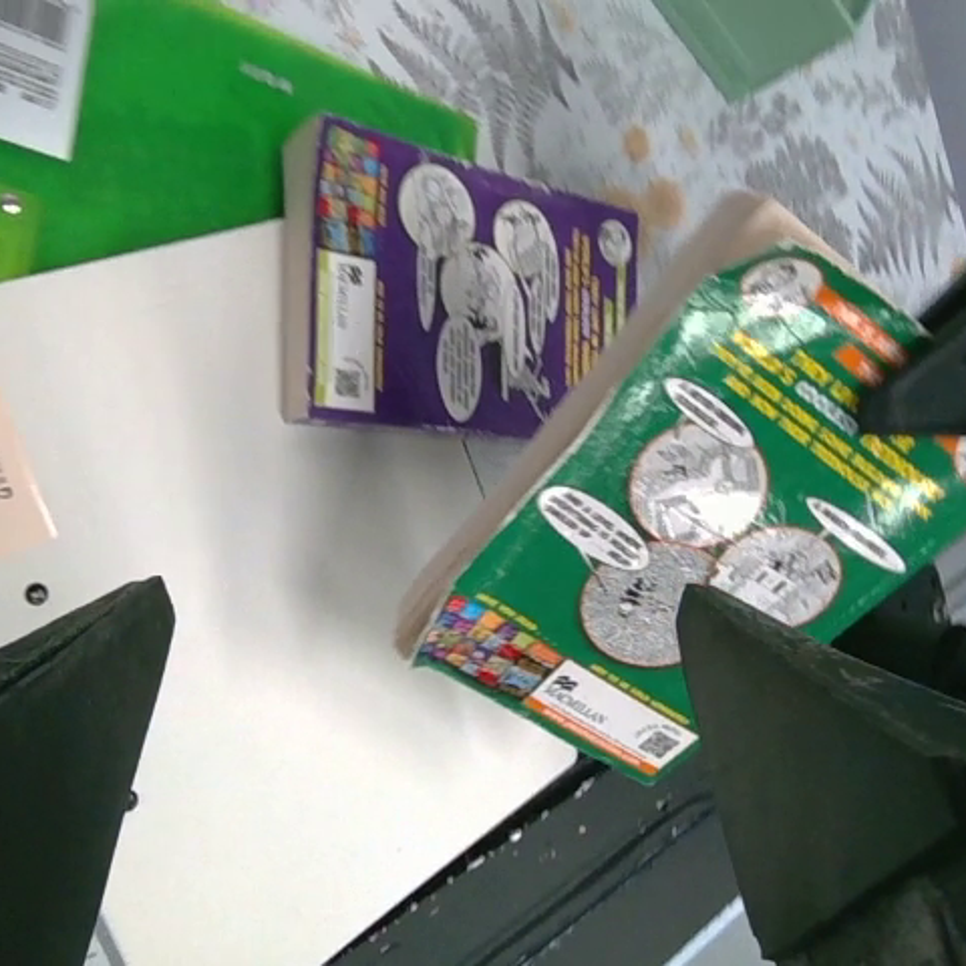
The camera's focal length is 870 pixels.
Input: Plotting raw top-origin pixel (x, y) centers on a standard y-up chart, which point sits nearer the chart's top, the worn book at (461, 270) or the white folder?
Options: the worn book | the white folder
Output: the white folder
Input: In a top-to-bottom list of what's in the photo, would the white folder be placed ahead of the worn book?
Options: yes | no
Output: no
